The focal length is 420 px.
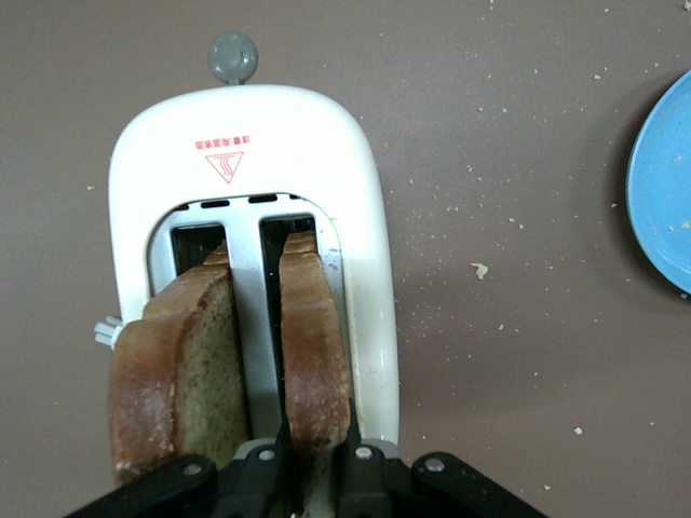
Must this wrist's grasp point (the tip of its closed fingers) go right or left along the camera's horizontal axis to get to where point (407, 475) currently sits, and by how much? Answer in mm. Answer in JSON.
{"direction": "right", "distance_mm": 26}

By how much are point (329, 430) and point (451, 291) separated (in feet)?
0.81

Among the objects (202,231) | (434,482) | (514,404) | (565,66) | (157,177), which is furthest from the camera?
(514,404)

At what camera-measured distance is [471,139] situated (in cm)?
33.4

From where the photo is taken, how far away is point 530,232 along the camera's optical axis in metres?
0.34

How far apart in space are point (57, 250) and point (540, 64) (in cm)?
42.4

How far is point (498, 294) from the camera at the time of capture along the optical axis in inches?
13.72

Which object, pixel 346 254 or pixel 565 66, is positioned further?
pixel 565 66

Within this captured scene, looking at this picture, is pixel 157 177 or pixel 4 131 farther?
pixel 4 131

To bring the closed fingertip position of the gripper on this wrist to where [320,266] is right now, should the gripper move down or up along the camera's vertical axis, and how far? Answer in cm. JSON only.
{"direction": "up", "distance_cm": 6.1}

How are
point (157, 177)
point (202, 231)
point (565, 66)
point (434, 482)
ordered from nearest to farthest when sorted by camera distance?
point (434, 482)
point (157, 177)
point (202, 231)
point (565, 66)

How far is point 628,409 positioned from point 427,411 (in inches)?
6.86

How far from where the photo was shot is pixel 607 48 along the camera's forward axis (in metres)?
0.32

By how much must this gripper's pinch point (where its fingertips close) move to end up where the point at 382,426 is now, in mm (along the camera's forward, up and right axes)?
(34, -15, 26)

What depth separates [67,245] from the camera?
1.148ft

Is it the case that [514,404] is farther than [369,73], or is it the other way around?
[514,404]

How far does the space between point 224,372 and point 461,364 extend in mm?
238

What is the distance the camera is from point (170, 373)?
0.12m

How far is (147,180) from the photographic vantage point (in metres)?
0.18

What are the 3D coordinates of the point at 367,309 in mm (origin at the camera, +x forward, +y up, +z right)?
(190, -21, 8)

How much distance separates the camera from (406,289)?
0.35 metres

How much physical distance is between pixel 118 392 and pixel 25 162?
0.32 meters

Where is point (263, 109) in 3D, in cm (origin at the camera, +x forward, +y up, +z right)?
(18.1, 6.7, -3.7)

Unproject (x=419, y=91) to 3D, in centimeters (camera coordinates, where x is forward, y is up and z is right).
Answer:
(33.1, 13.7, 5.6)

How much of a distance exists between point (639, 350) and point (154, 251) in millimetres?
380

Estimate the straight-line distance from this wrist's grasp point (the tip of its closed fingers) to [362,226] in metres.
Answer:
0.08

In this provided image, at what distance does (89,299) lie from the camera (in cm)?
35.5
